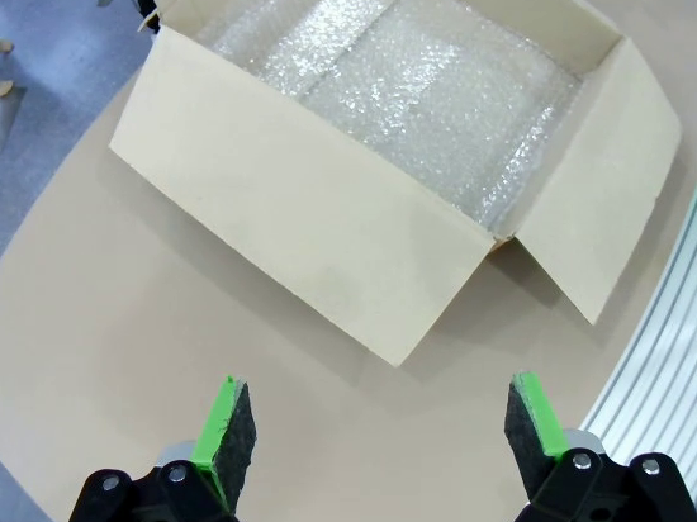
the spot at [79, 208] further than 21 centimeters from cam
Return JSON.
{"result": true}
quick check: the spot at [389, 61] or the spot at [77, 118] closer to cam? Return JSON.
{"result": "spot at [389, 61]"}
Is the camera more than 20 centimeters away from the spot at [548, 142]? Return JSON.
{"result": true}
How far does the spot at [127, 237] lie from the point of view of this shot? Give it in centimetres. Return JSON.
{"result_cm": 42.2}
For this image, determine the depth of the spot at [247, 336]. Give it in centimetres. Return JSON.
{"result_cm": 40.5}
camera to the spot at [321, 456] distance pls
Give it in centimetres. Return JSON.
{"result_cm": 38.5}
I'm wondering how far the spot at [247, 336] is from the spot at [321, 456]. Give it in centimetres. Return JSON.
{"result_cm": 12.7}
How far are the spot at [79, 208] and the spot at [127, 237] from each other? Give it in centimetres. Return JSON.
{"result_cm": 7.4}
